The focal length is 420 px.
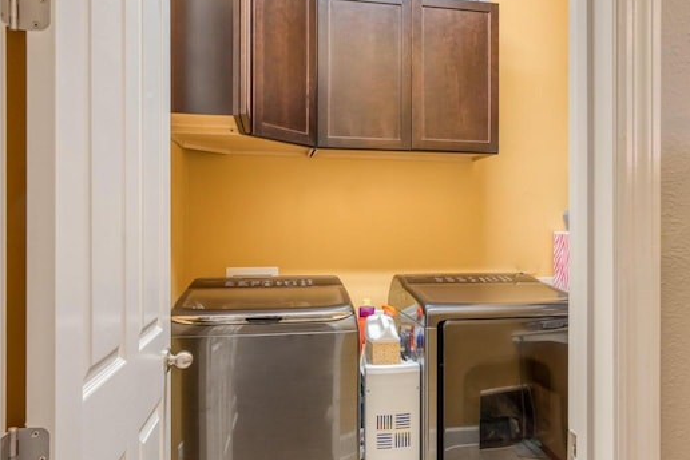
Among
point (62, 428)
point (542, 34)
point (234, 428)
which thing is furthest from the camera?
point (542, 34)

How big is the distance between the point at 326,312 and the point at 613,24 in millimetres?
1159

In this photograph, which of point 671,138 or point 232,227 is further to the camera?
point 232,227

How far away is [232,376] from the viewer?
4.68ft

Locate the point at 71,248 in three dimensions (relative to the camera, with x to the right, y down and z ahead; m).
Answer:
(-0.41, 0.03, 0.64)

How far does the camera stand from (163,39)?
3.97 feet

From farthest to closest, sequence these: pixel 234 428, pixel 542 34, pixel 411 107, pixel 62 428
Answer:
pixel 542 34 → pixel 411 107 → pixel 234 428 → pixel 62 428

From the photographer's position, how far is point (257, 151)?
6.92ft

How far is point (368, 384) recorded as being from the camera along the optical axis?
61.6 inches

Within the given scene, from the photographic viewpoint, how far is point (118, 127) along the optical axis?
840mm

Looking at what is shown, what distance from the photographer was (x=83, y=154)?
27.1 inches

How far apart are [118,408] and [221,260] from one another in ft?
4.33

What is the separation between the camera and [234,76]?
5.02 ft

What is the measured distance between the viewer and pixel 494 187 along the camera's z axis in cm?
234

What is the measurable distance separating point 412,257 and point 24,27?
75.6 inches

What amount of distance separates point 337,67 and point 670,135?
1.46m

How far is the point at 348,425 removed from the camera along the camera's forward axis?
4.83 feet

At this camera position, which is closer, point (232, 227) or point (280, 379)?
point (280, 379)

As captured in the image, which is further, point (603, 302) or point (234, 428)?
point (234, 428)

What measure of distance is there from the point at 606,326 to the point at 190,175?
192 cm

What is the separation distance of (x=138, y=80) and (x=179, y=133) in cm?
78

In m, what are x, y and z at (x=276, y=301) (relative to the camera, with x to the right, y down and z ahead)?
(-0.26, 0.27, 1.58)

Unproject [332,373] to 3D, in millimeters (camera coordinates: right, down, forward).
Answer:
(-44, 499, 1465)
